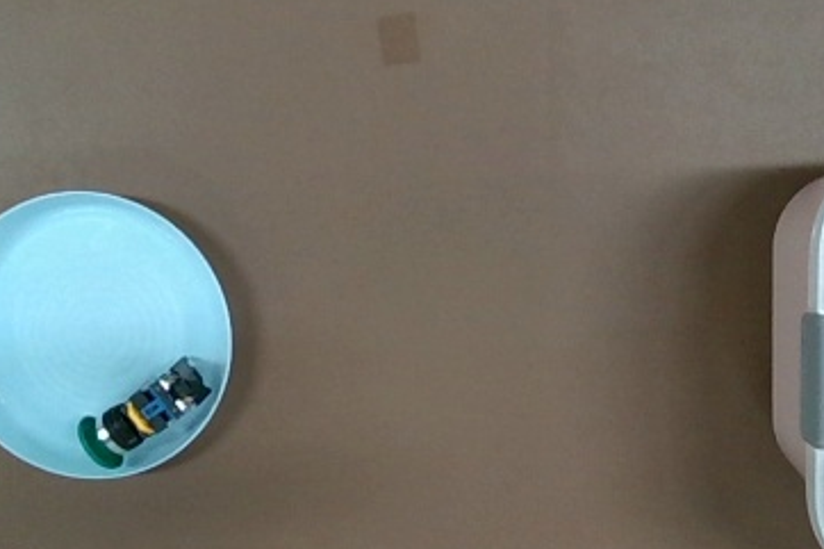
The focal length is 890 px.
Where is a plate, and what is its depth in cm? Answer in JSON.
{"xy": [78, 297], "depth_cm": 57.3}
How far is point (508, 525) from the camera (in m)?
0.590
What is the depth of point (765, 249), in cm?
55.9
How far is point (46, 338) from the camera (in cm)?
57.7
